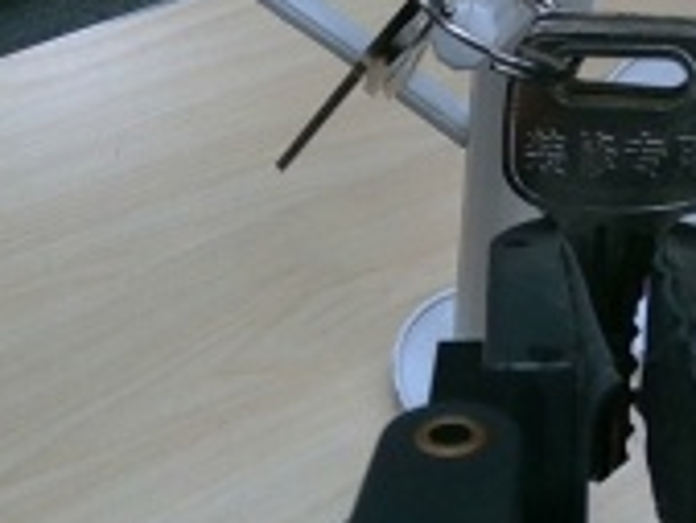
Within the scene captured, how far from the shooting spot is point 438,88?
183 millimetres

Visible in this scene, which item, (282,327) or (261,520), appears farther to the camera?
(282,327)

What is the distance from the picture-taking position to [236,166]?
353 millimetres

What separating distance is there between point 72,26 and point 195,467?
3.332 feet

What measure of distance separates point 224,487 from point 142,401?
0.134 ft

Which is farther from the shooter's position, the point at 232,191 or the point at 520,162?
the point at 232,191

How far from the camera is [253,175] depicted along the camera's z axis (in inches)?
13.81

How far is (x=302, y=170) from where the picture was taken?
350 mm

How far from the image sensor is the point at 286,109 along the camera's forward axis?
0.365 m

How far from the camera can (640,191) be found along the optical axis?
110 millimetres

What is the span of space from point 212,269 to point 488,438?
26.8cm

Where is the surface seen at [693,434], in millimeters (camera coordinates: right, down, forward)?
(31, 16, 78)

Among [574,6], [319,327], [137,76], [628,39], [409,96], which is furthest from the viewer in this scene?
[137,76]

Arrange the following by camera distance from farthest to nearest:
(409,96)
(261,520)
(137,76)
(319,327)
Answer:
1. (137,76)
2. (319,327)
3. (261,520)
4. (409,96)

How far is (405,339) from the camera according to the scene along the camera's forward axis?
296 millimetres

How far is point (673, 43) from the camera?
0.335 feet

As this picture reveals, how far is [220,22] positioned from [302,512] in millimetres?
209

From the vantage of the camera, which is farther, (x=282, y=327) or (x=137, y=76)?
(x=137, y=76)

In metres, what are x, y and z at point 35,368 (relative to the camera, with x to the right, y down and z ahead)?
(-0.099, 0.035, 0.319)

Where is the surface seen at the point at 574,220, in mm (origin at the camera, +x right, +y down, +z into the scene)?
(29, -5, 114)

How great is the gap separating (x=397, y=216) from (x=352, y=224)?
0.017 meters

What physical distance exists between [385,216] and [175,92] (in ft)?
0.333

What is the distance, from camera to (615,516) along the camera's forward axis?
0.279 meters
